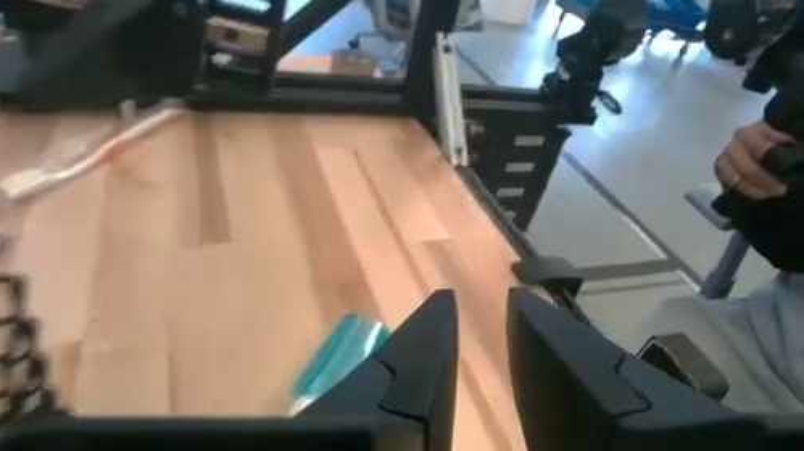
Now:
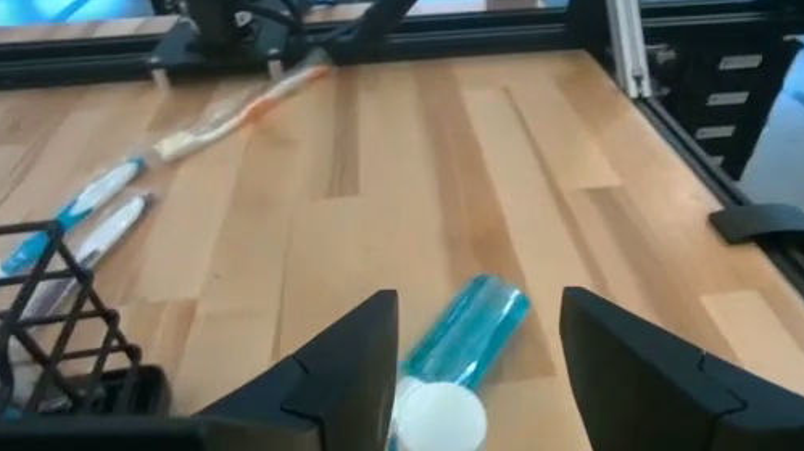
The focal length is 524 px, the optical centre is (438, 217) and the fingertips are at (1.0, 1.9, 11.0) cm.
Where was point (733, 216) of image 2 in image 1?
[528, 266]
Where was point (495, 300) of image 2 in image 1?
[362, 333]
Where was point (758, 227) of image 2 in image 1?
[543, 275]
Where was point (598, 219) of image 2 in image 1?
[434, 266]
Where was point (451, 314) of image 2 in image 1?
[330, 346]
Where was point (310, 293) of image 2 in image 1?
[196, 333]
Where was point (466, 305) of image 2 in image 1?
[341, 337]
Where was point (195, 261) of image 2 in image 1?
[71, 305]
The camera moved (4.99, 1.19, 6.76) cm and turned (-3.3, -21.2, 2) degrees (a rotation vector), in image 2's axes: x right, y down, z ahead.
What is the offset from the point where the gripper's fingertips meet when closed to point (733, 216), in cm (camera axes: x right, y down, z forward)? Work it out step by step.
In image 1: (528, 266)
Lens distortion: small, but there's too little parallax to triangulate reliably
Depth ≈ 31.4 cm
Right of the camera ≈ 17.9 cm
Down from the camera ≈ -0.1 cm
From the fingertips = (right, down, depth) − fingertips = (17.9, -0.1, 31.4) − (1.0, 1.9, 11.0) = (16.9, -2.0, 20.4) cm
Between the fingers? no
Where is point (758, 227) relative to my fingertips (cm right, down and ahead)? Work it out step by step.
In image 1: (543, 275)
Lens distortion: small, but there's too little parallax to triangulate reliably
Depth ≈ 30.3 cm
Right of the camera ≈ 18.7 cm
Down from the camera ≈ 0.6 cm
From the fingertips = (right, down, depth) − fingertips = (18.7, 0.6, 30.3) − (1.0, 1.9, 11.0) = (17.7, -1.3, 19.3) cm
Between the fingers? no
